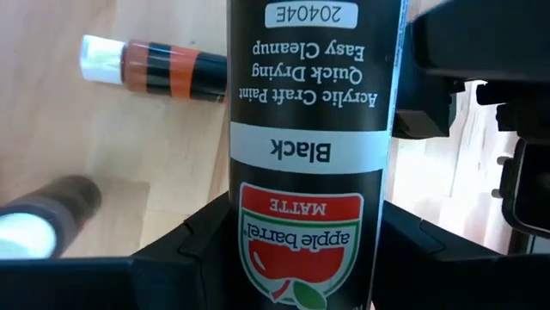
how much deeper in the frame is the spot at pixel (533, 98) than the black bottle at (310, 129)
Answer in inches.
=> 1.7
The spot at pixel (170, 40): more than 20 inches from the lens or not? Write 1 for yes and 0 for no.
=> 0
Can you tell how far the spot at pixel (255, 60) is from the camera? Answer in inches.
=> 2.4
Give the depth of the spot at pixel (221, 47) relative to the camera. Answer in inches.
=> 8.7
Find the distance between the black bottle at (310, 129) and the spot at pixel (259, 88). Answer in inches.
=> 0.6
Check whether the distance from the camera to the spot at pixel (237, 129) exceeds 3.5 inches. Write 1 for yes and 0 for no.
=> 0
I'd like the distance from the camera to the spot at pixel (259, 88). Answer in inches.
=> 2.4
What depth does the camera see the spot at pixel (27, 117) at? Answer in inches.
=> 7.0
